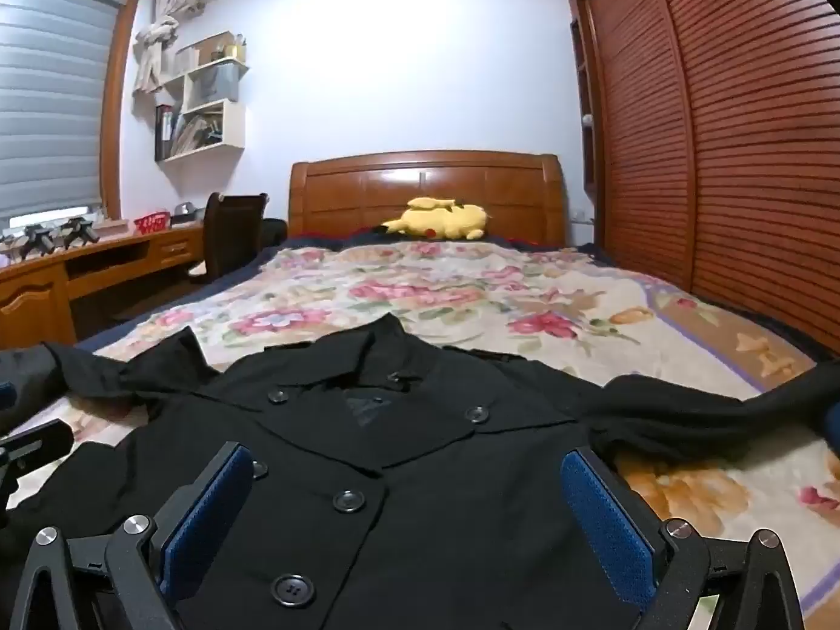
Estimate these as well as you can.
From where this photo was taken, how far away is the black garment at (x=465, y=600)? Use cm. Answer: 16.3
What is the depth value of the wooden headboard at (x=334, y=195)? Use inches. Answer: 73.3
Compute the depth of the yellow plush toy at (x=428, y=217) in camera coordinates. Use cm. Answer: 163.7
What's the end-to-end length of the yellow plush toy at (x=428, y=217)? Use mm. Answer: 385
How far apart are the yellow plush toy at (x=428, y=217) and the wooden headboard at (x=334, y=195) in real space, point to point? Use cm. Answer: 57.4
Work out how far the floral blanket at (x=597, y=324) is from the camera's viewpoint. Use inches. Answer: 25.0
